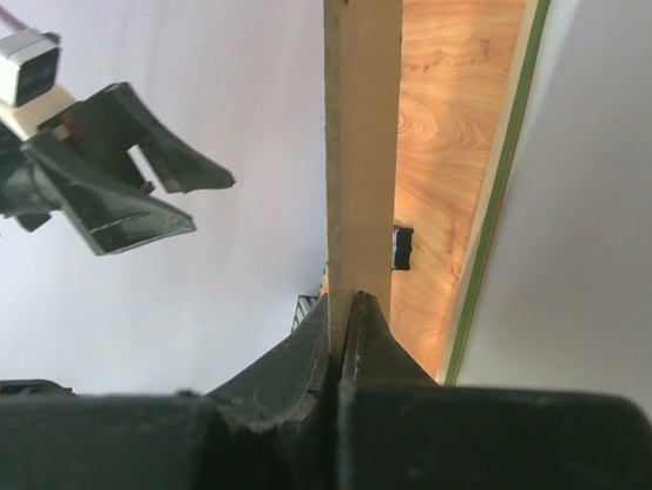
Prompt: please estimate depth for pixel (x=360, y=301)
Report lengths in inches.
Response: 5.2 inches

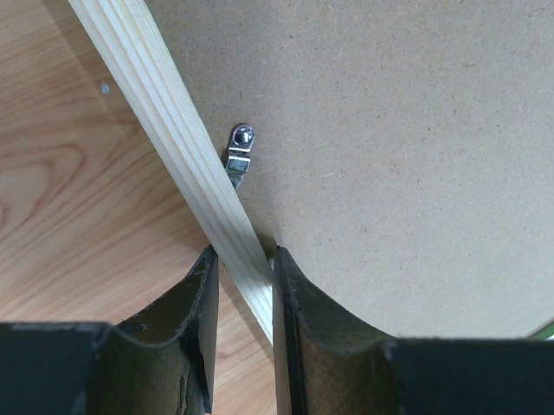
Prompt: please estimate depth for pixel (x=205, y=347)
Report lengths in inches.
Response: 3.5 inches

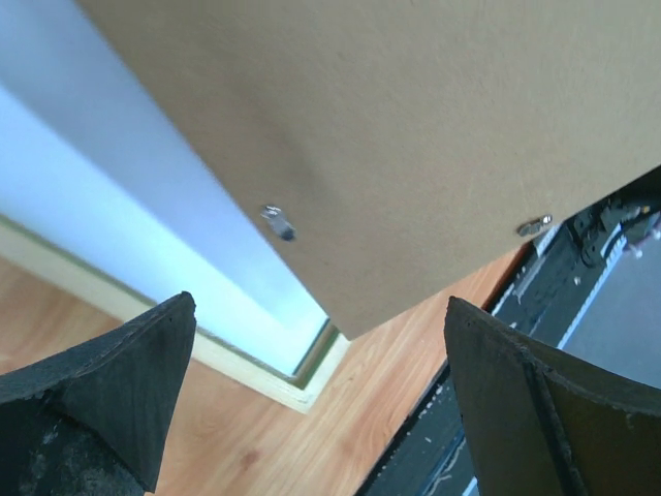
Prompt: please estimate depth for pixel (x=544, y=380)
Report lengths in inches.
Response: 3.3 inches

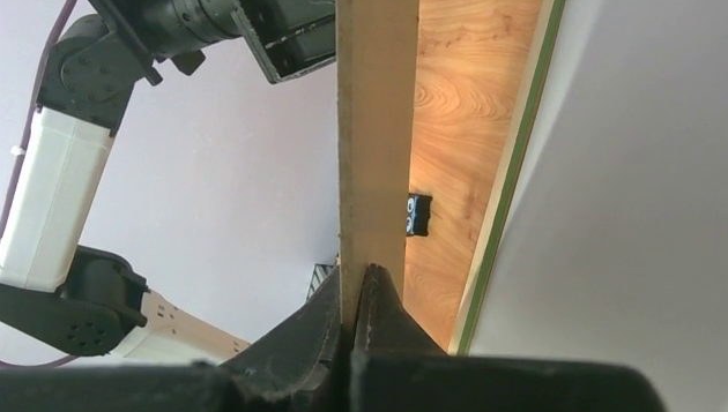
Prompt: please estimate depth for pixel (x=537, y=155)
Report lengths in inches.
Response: 16.4 inches

